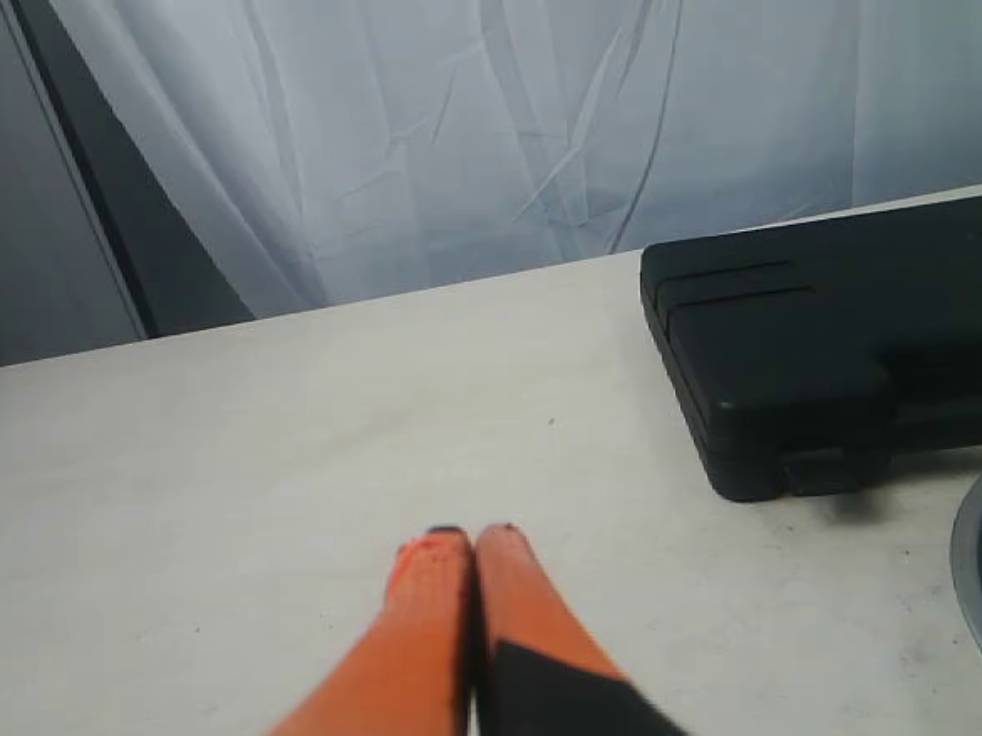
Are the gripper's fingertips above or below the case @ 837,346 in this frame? below
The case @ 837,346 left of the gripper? no
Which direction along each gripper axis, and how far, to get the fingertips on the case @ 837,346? 177 mm right; 60 mm down; 276 mm forward
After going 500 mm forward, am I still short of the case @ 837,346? no
